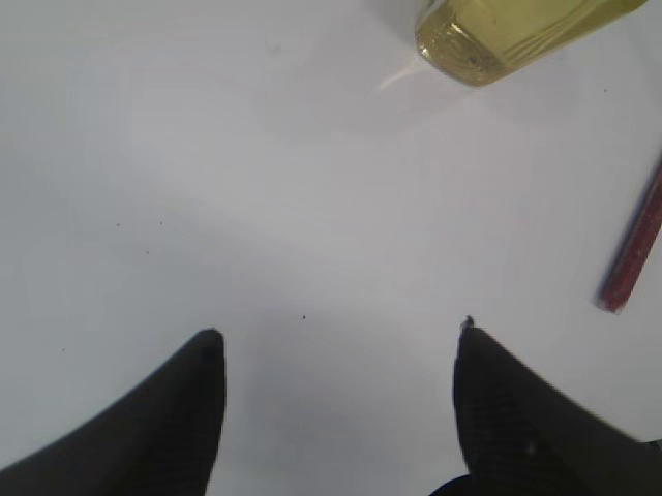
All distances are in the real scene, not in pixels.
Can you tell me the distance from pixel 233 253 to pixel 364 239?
3.03 inches

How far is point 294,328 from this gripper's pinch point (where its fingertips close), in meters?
0.179

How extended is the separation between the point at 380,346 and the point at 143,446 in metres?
0.243

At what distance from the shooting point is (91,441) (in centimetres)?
7.4

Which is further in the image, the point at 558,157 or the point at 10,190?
the point at 558,157

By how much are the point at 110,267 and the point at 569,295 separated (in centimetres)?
27.8

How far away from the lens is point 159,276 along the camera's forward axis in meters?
0.281

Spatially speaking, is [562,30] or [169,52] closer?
[562,30]

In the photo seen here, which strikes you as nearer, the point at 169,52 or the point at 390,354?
the point at 169,52

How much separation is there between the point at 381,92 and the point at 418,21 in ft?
0.150

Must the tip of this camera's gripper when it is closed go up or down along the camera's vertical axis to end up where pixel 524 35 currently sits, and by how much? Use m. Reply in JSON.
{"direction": "up", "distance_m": 0.124}

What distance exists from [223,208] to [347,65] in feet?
0.356

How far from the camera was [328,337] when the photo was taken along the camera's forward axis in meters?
0.300

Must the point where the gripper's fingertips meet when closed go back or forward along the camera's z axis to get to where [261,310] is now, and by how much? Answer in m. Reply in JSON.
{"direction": "forward", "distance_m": 0.171}

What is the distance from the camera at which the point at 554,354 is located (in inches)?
12.91

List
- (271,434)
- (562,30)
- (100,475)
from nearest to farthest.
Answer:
(100,475) → (562,30) → (271,434)

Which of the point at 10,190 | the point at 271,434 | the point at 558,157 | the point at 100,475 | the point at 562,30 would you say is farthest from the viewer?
the point at 558,157

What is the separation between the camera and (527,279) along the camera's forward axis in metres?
0.322

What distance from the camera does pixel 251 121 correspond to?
0.286 metres

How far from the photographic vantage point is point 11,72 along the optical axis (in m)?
0.264

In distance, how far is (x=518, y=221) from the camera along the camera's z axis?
32.0cm

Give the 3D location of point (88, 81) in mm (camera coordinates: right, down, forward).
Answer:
(-128, -79, 270)

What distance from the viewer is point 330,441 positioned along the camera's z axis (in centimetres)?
30.2

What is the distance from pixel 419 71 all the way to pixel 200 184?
0.473 feet

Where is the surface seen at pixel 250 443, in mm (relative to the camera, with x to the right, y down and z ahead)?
(-46, 122, 294)

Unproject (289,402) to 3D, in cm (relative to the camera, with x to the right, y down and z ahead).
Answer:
(-2.4, 10.0, 29.7)

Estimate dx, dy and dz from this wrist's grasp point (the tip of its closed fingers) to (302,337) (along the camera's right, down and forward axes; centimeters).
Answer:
(-1.9, 3.0, 17.6)
